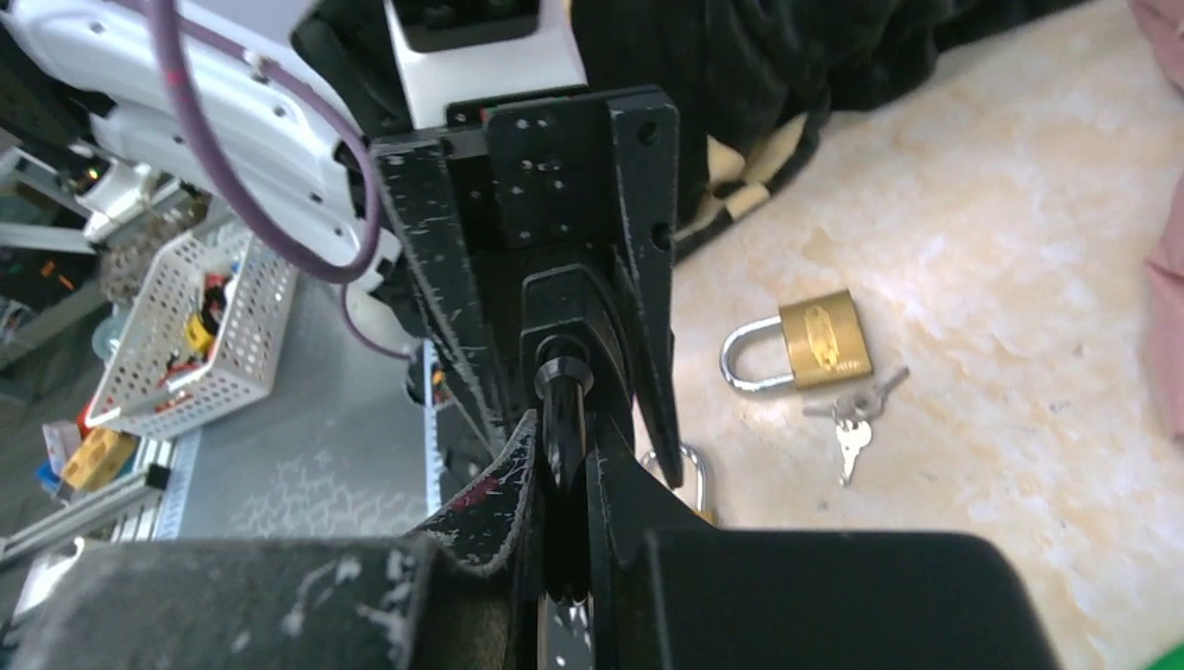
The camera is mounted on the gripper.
est. distance the brass padlock located at (820, 321) to the key located at (852, 432): 8.0 cm
depth to the brass padlock located at (820, 321): 42.2 cm
length (the brass padlock located at (820, 321)): 10.1 cm
